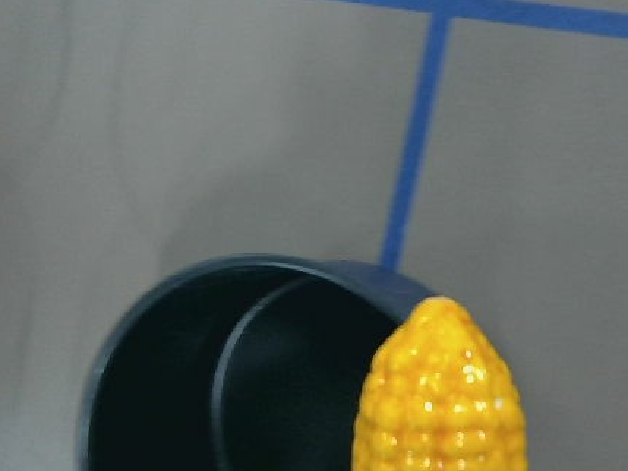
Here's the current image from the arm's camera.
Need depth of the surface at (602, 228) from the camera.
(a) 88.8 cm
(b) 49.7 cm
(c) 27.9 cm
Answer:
(c)
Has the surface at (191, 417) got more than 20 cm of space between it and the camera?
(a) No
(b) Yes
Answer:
(b)
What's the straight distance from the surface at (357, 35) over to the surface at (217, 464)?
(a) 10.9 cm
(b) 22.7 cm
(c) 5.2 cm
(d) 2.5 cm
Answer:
(b)
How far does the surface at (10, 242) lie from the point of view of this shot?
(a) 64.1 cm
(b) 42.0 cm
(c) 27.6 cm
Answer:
(b)
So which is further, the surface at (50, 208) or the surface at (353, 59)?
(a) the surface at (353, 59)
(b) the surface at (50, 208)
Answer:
(b)
